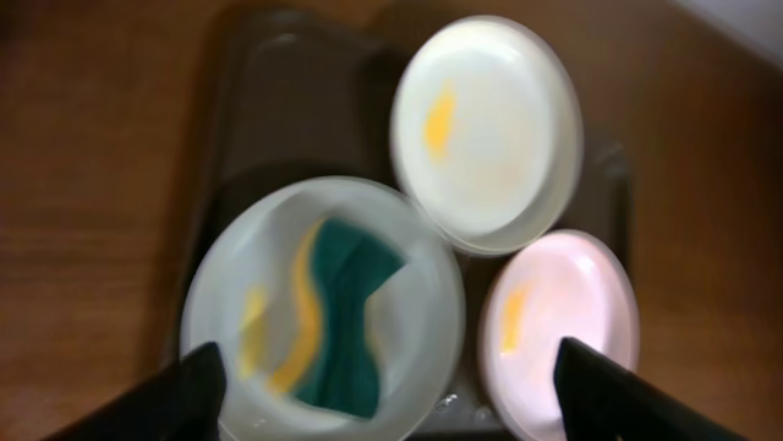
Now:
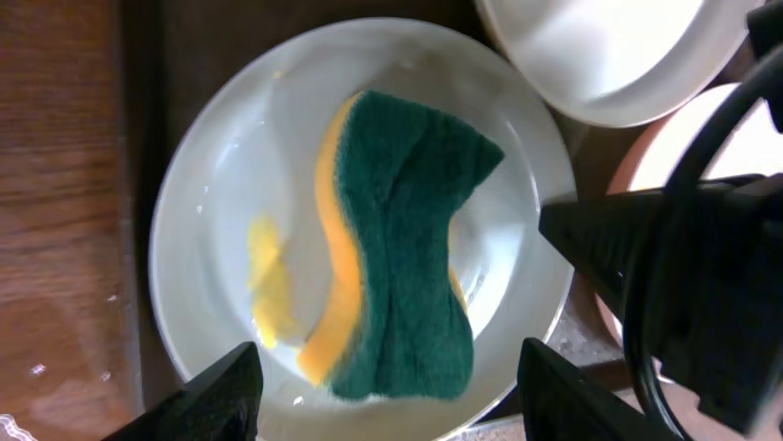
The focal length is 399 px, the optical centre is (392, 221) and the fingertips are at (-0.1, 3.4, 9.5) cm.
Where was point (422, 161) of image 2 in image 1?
[359, 259]
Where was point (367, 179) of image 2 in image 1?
[323, 268]
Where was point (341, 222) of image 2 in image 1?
[309, 290]
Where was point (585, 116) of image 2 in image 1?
[466, 248]
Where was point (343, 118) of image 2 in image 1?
[313, 231]
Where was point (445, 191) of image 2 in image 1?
[366, 280]
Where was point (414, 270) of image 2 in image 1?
[347, 326]
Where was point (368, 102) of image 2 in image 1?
[328, 224]
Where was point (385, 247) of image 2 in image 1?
[331, 309]
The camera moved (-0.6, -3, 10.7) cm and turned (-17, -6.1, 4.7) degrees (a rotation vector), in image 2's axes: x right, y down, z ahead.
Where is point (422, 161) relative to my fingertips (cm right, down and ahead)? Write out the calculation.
Match in image 1: (359, 259)
Lens distortion: small
Corrected for the turn = (359, 259) rotated by (17, 6.1, -4.7) degrees = (400, 140)
Parallax in x = 400 − 422 = -22 px
Pixels from centre = 400 − 392 = 8 px
Depth = (focal length × move right − pixels from centre × move ahead) ÷ parallax = (399 × (-0.6) − 8 × 10.7) ÷ (-22) = (-239.4 − 85.6) ÷ (-22) = -325 ÷ (-22) = 14.8 cm
Right of the camera = (x − centre x) × depth ÷ focal length = (422 − 392) × 14.8 ÷ 399 = 1.1 cm
Down from the camera = (y − centre y) × depth ÷ focal length = (161 − 221) × 14.8 ÷ 399 = -2.2 cm
From the fingertips = (right, down, depth) − fingertips = (1.1, -2.2, 14.8) − (-0.1, 3.4, 9.5) = (1.2, -5.6, 5.3) cm
Would the fingertips close on that exact spot? no
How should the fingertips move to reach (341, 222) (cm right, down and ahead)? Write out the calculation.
Match in image 1: (309, 290)
Lens distortion: small
Corrected for the turn = (309, 290) rotated by (17, 6.1, -4.7) degrees = (354, 175)
Parallax in y = 175 − 222 = -47 px
Pixels from centre = 175 − 221 = -46 px
Depth = (focal length × move down − pixels from centre × move ahead) ÷ parallax = (399 × (-3) − (-46) × 10.7) ÷ (-47) = (-1197 − (-492.2)) ÷ (-47) = -704.8 ÷ (-47) = 15.0 cm
Right of the camera = (x − centre x) × depth ÷ focal length = (341 − 392) × 15.0 ÷ 399 = -1.9 cm
Down from the camera = (y − centre y) × depth ÷ focal length = (222 − 221) × 15.0 ÷ 399 = 0.0 cm
From the fingertips = (right, down, depth) − fingertips = (-1.9, 0.0, 15.0) − (-0.1, 3.4, 9.5) = (-1.8, -3.4, 5.5) cm
Would the fingertips close on that exact spot? no
